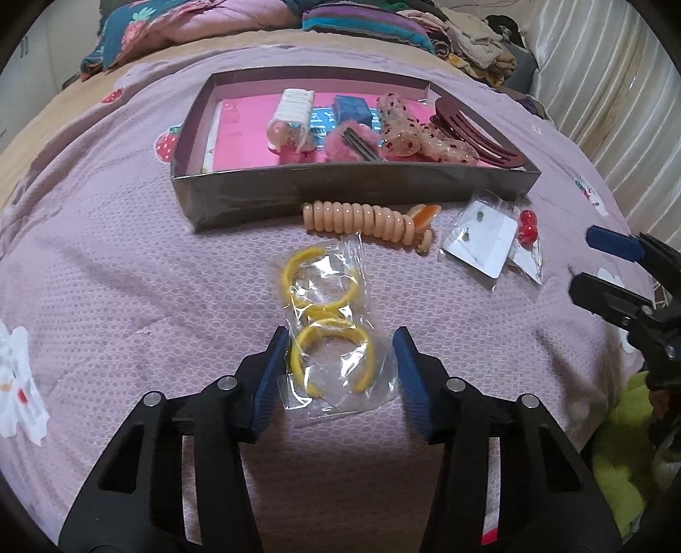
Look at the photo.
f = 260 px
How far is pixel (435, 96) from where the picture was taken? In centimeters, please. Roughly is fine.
30 cm
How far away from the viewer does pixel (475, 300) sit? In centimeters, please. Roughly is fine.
14 cm
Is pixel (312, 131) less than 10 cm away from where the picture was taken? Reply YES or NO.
NO
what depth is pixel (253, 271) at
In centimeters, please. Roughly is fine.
13 cm
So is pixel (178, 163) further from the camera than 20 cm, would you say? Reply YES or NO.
NO
